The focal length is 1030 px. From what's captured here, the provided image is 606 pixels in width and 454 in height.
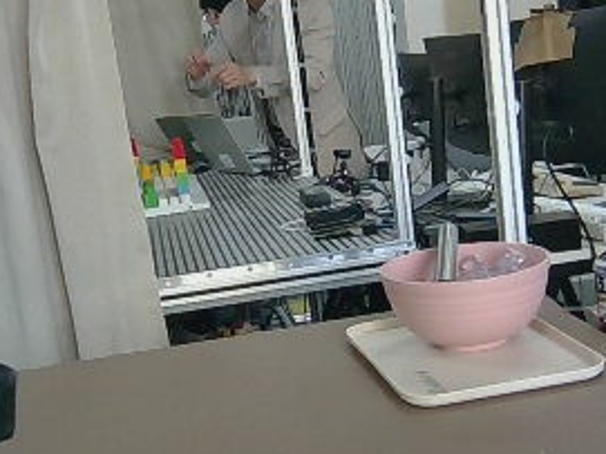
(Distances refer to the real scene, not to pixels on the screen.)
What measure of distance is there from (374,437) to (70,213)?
3.489ft

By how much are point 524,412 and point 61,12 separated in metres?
1.22

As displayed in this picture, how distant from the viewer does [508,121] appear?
1388mm

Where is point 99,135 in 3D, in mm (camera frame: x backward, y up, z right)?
(-1905, 171, -378)

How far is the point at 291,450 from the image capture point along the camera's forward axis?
0.98m

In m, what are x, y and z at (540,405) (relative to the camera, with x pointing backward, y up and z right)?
(-1.023, -0.175, 0.231)

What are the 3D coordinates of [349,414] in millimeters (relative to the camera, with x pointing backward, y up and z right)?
(-1056, -192, 47)

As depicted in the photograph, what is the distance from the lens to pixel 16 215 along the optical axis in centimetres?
189.5

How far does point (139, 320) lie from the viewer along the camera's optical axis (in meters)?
1.96

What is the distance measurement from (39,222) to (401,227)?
71.5cm

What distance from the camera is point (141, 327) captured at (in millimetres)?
1958

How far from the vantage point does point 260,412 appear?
1092 millimetres

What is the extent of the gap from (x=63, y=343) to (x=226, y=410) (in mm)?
925

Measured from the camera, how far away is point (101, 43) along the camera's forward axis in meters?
1.92

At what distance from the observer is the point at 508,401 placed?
1.04 m

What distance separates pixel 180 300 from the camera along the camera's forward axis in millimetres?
2008

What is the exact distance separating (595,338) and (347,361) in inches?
11.21
